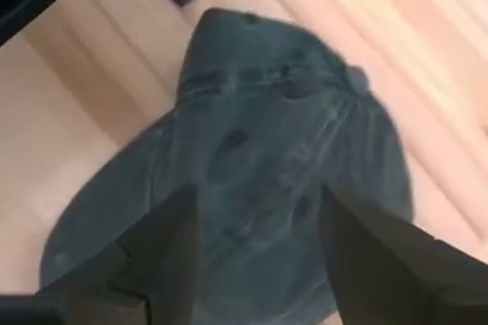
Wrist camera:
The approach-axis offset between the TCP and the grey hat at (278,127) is 11 cm.
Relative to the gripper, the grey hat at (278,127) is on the right.
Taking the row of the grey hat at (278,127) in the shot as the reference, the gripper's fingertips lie below it.
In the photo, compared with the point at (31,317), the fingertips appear higher.
